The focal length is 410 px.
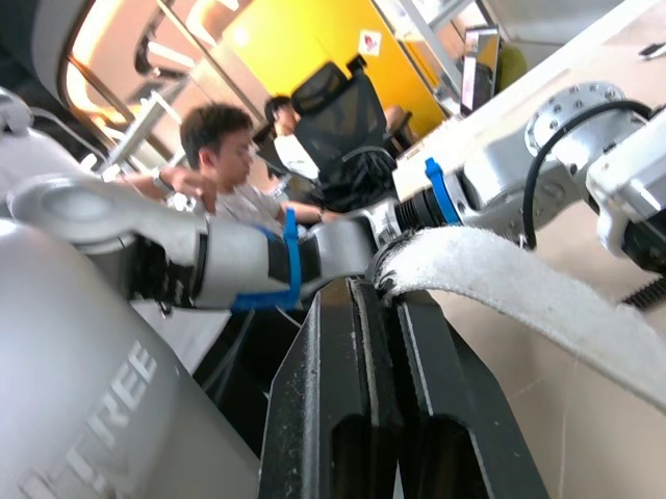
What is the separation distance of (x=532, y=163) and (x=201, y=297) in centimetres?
24.2

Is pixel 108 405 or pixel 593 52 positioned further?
pixel 593 52

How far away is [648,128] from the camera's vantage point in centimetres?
16.2

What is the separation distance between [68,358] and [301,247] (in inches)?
7.10

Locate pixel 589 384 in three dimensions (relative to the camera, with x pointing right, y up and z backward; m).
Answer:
(0.157, -0.081, -0.246)

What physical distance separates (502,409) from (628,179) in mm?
154

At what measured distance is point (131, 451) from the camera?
0.199 m

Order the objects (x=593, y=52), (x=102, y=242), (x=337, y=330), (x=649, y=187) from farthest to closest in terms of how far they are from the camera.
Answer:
(x=593, y=52)
(x=102, y=242)
(x=649, y=187)
(x=337, y=330)

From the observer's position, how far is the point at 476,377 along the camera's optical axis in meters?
0.063

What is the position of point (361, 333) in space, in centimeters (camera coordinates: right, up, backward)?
(0.5, -1.4, -6.8)

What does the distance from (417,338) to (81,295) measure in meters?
0.218

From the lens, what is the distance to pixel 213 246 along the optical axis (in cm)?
30.0

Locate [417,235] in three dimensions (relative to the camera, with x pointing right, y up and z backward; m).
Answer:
(0.018, 0.003, -0.085)

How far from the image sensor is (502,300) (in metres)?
0.076

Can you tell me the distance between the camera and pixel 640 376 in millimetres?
88

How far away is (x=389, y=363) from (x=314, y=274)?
0.258 meters

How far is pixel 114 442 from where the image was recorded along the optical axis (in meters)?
0.194

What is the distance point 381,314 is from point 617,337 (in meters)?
0.055

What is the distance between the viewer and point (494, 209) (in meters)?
0.289

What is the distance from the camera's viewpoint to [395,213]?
341 millimetres

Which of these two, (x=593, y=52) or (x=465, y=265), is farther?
(x=593, y=52)

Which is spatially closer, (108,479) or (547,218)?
(108,479)

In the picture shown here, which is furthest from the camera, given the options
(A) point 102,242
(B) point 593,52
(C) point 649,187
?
(B) point 593,52
